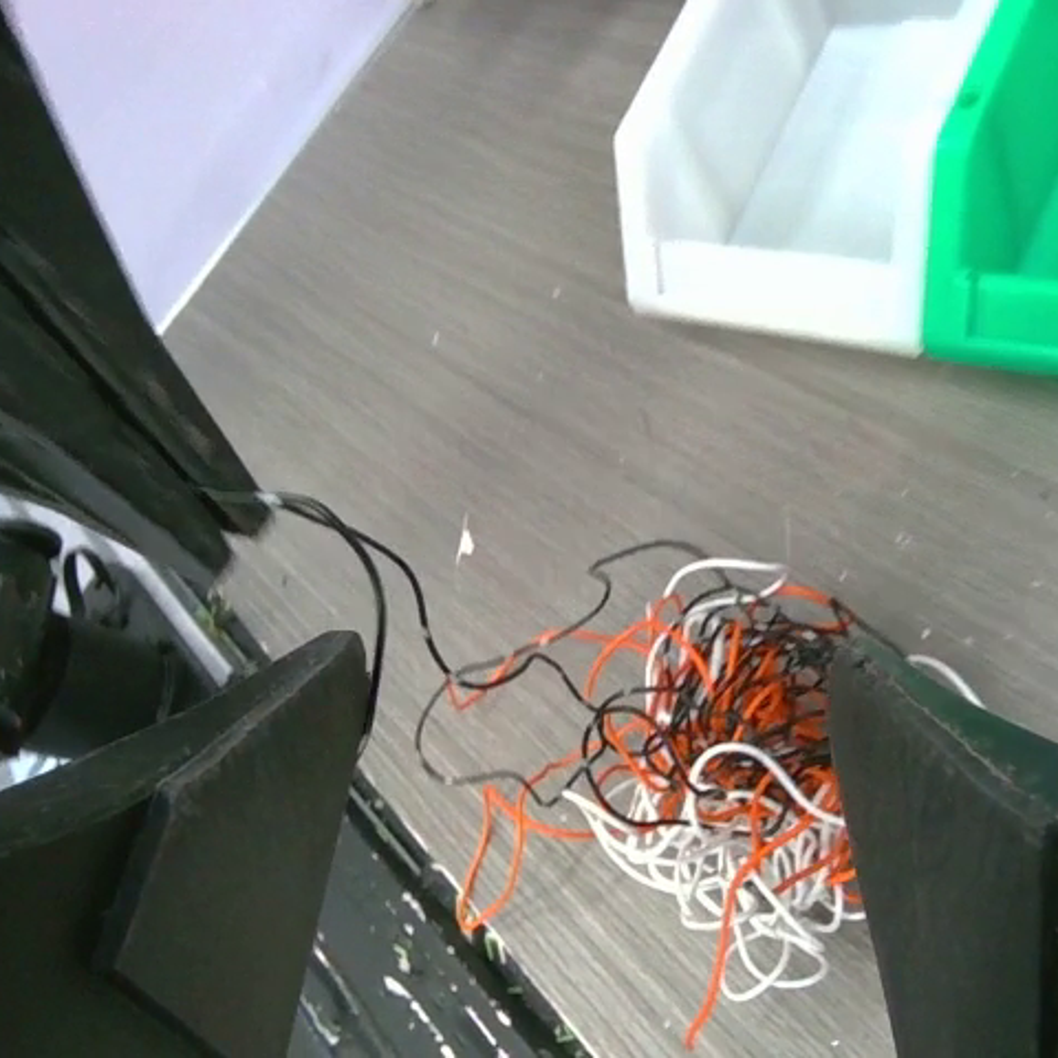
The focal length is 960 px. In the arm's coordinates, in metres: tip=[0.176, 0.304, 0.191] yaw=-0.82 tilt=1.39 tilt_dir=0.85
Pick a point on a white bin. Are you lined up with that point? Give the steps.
White bin: at (792, 104)
Spot straight below the gripper: (875, 845)
Gap right in the image ≈ 0.011 m, ignoring height (the point only appears left of the landing spot because of the viewpoint)
Gap up in the image ≈ 0.308 m
Image right, in the arm's axes = (cos(yaw), sin(yaw)) = (cos(-0.82), sin(-0.82)) = (0.682, -0.731)
Image up, in the arm's axes = (-sin(yaw), cos(yaw)) = (0.731, 0.682)
Move = gap right · image right + gap up · image up = 0.011 · (0.682, -0.731) + 0.308 · (0.731, 0.682) = (0.233, 0.202) m
Goal = tip + move = (0.176, 0.304) + (0.233, 0.202) = (0.409, 0.506) m
Distance to move = √(0.233² + 0.202²) = 0.308 m
Lined up (within 0.02 m)? 0.308 ≥ 0.02, so no
